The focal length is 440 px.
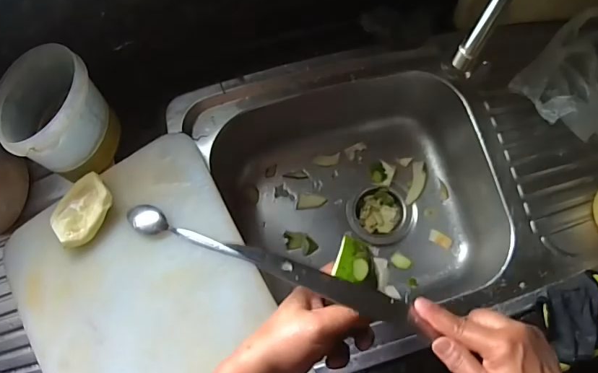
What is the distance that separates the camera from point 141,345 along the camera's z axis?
0.510 metres

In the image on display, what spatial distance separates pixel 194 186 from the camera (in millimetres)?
560

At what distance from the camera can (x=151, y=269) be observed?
53.8 cm

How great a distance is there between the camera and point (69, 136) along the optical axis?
48.8 centimetres

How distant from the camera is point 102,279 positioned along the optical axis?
21.11 inches

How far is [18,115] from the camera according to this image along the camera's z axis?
0.537 m

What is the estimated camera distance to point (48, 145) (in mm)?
470

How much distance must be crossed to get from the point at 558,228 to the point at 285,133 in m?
0.484

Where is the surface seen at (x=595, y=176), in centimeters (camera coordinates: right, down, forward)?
(46.5, -2.7, 59.0)

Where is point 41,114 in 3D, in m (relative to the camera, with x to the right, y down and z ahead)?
(-0.382, -0.114, 0.569)

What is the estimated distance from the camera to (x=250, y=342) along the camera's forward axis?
0.380m

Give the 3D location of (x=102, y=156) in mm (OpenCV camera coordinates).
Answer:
(-280, -48, 587)

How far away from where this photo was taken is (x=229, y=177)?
0.768 metres
